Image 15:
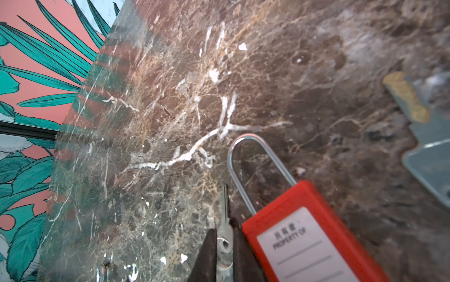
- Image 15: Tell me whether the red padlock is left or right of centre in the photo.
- Right.
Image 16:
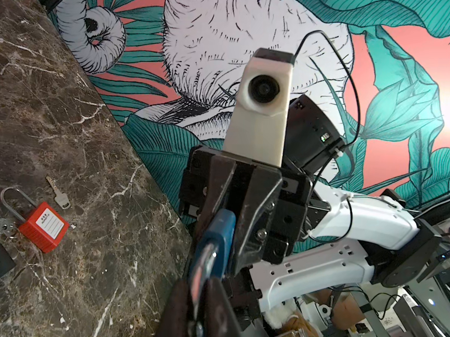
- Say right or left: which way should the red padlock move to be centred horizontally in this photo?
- Right.
